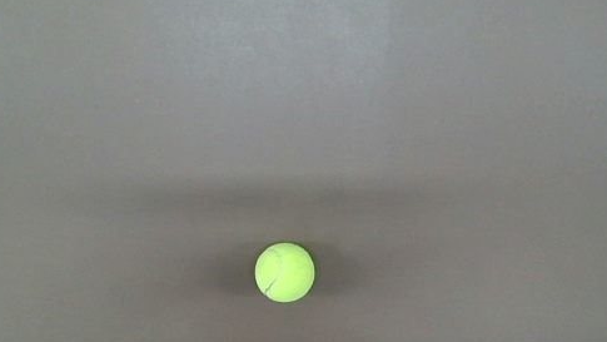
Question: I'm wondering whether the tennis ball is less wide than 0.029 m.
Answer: nope

